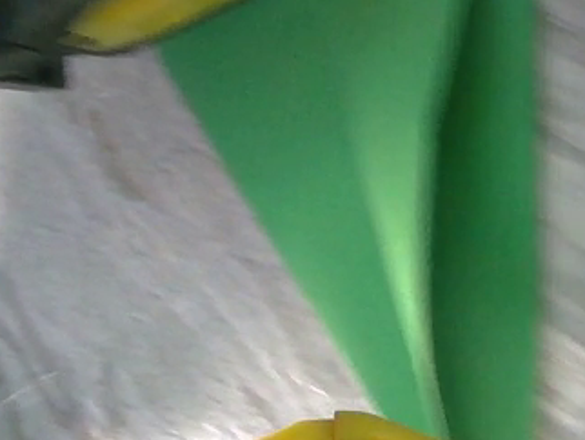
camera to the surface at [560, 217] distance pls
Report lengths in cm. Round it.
about 11cm
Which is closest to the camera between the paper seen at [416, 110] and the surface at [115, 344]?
the paper seen at [416, 110]
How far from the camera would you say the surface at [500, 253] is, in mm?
about 120mm
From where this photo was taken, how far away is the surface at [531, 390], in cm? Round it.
about 12cm
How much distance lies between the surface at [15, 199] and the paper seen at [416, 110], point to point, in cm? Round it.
about 18cm
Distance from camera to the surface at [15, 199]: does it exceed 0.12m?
yep
